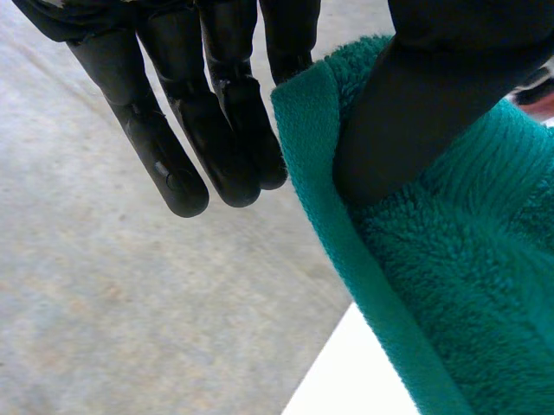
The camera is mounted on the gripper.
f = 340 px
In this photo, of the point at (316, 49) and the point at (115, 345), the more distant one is the point at (316, 49).
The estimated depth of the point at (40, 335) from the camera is five hundred eighty-nine millimetres.
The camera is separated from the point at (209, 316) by six hundred seventy-two millimetres.
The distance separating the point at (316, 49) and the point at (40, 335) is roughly eight hundred forty-three millimetres.
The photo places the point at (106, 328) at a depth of six hundred nineteen millimetres.
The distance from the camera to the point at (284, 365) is six hundred ninety-six millimetres.
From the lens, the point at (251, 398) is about six hundred sixty-eight millimetres away.
